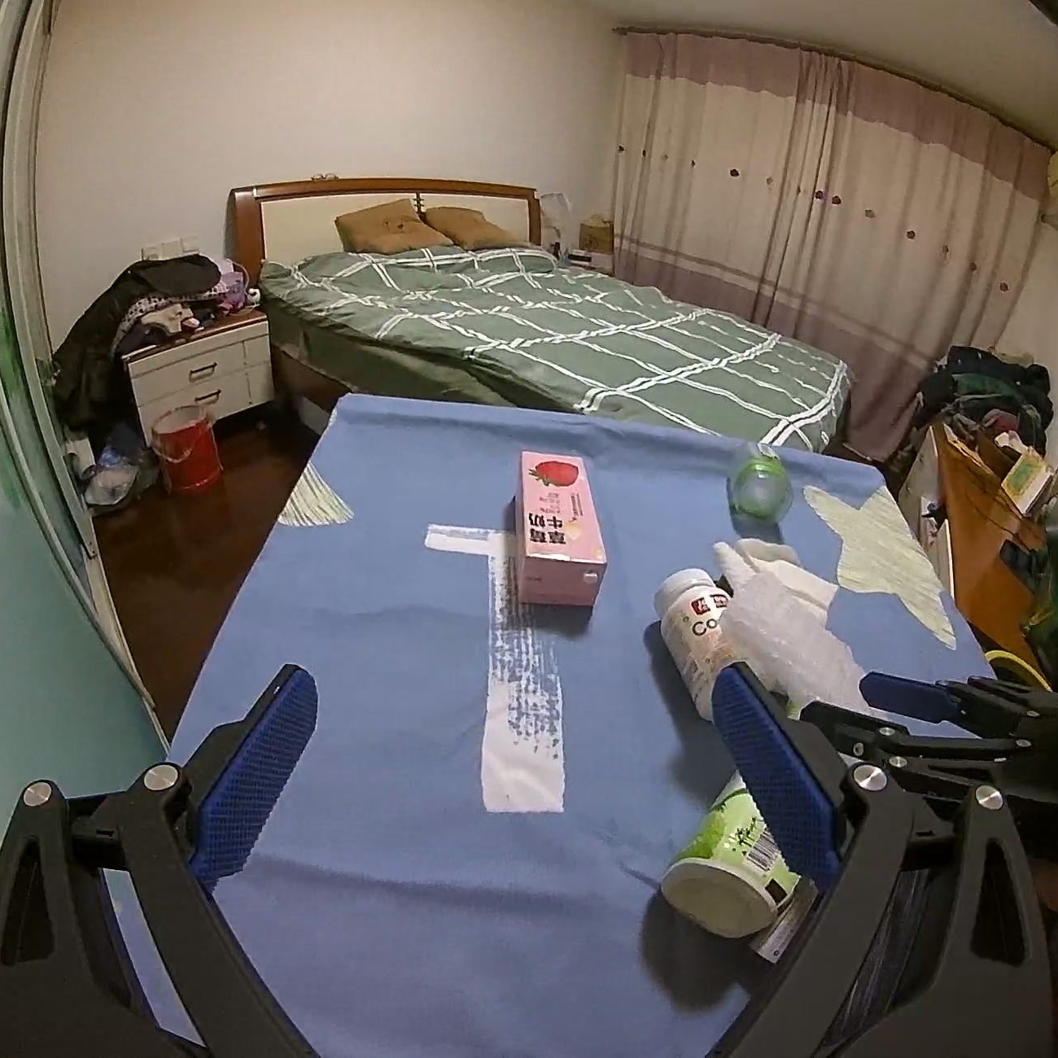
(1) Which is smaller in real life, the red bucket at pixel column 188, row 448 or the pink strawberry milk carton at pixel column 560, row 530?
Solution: The pink strawberry milk carton
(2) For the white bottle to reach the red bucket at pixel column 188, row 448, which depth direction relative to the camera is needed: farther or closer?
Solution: Farther
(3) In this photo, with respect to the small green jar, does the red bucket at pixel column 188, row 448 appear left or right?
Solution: Left
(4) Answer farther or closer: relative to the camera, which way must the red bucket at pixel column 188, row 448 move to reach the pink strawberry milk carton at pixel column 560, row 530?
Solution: Closer
